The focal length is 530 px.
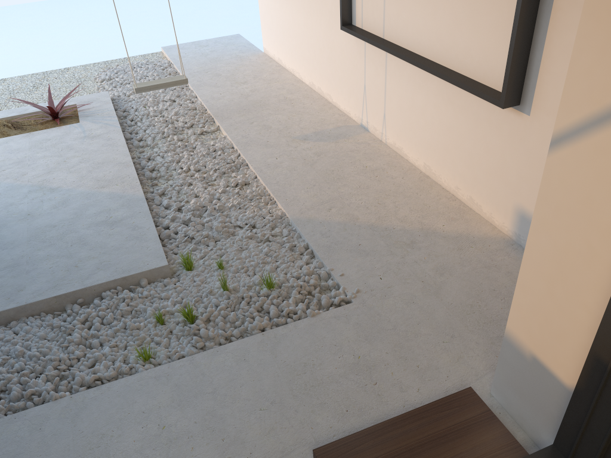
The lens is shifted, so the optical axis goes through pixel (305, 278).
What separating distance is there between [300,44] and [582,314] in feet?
14.8

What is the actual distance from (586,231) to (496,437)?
0.86 metres

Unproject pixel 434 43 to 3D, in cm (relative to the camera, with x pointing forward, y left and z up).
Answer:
(322, -79, 144)

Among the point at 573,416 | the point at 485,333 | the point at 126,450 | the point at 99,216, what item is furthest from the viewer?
the point at 99,216

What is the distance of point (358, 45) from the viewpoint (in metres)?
4.16

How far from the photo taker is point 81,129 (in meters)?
4.72

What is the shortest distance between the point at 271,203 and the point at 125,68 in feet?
12.8

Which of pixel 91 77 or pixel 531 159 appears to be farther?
pixel 91 77

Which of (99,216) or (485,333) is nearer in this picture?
(485,333)

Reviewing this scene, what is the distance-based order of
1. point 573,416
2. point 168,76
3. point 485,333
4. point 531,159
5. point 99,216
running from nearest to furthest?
point 573,416
point 485,333
point 531,159
point 99,216
point 168,76

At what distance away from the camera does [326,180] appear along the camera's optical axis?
3.80 meters

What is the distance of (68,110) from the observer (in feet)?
17.1

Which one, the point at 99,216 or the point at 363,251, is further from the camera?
the point at 99,216

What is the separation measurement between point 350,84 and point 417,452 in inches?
135

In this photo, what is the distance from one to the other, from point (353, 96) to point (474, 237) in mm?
1989

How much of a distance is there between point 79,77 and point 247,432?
5682 mm

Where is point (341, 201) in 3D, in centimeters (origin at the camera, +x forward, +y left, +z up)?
(356, -24, 52)

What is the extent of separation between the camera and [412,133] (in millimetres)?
3801

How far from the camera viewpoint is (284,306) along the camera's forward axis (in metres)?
2.76

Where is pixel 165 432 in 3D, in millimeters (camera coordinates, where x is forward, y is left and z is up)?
(2193, 582, -638)

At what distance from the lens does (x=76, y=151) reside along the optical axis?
14.3 ft

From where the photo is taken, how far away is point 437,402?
210cm

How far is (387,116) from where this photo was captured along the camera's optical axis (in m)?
4.06
